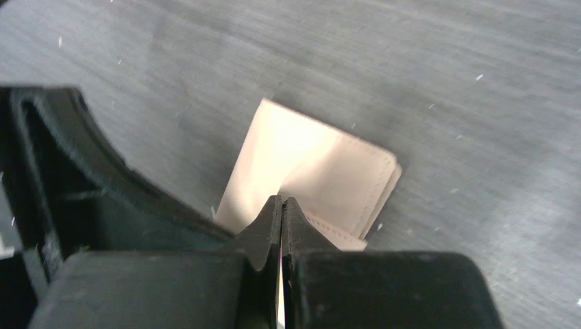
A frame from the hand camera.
the surface at 575,245 z-depth ... 11 cm
the surface at 340,222–the surface at 53,105 distance ... 12 cm
the surface at 53,105 depth (from camera) ... 10 cm
depth of the surface at 440,44 ... 13 cm
